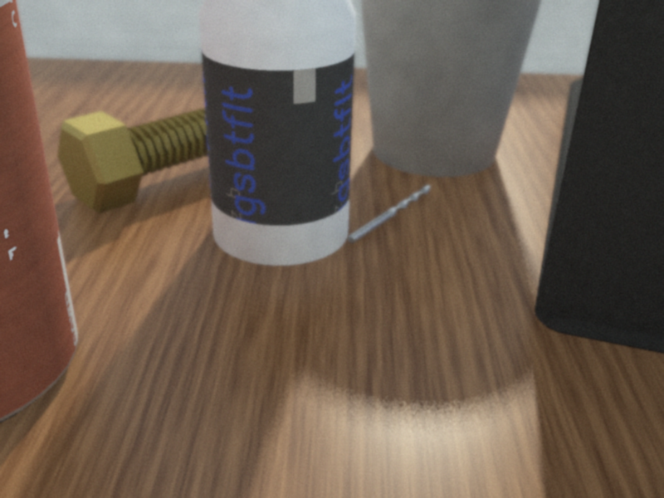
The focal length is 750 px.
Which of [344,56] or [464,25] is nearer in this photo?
[344,56]

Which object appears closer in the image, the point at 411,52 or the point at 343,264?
the point at 343,264

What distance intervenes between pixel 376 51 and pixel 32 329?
0.177 metres

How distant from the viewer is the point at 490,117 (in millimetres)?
301

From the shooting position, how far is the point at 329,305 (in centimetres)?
22.9

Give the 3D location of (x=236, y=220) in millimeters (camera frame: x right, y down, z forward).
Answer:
(-31, -9, 244)

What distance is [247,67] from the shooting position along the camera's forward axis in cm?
21.6

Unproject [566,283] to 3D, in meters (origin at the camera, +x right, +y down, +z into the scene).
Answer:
(0.063, 0.009, 0.201)

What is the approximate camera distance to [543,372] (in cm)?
20.4

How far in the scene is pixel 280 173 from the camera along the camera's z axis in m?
0.232

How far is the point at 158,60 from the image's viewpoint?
65.9 centimetres

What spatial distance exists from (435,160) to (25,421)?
0.188 meters

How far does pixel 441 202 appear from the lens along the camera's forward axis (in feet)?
0.957

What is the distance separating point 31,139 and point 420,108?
167 millimetres

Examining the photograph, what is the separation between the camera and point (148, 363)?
20.4 cm

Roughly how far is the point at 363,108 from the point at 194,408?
229 mm

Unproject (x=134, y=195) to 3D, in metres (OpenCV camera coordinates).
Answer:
(-0.074, -0.020, 0.282)

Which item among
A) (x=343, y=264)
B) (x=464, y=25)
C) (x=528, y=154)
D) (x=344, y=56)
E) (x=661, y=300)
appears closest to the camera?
(x=661, y=300)

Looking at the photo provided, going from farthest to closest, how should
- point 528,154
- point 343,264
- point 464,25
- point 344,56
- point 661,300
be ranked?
point 528,154
point 464,25
point 343,264
point 344,56
point 661,300

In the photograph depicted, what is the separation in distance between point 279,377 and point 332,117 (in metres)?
0.082

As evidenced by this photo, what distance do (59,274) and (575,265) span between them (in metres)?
0.132

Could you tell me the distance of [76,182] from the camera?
278 mm
